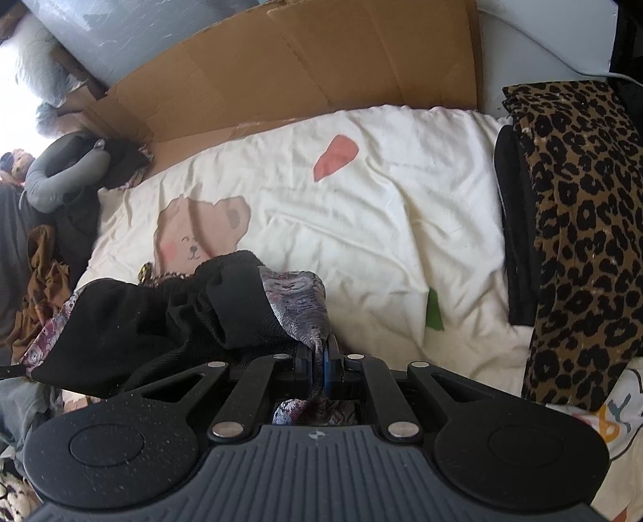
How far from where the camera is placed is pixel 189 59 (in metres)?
0.369

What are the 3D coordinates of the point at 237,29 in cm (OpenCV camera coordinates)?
(-10.8, -33.1, 29.9)

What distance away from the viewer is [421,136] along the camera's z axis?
30.7 centimetres

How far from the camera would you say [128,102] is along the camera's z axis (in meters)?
0.495

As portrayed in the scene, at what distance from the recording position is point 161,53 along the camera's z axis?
0.360 m

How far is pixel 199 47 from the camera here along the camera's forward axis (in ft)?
1.117

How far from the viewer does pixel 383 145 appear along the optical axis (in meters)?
0.332

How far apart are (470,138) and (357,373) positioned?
0.309 metres

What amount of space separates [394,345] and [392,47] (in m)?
0.319

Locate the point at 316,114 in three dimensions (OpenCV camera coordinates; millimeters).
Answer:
(-1, -248, 425)

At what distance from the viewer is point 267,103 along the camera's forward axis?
43.3 cm

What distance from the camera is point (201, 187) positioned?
1.445 ft

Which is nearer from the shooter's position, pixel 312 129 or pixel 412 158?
pixel 412 158

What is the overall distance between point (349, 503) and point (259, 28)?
0.445 metres

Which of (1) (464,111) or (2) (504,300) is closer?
(2) (504,300)

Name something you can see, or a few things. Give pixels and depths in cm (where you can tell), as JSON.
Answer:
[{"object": "folded leopard-print cloth", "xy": [582, 224]}, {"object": "white bedsheet", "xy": [361, 224], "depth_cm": 31.2}]

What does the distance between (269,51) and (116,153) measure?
50.7 centimetres

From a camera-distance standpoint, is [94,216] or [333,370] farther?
[94,216]
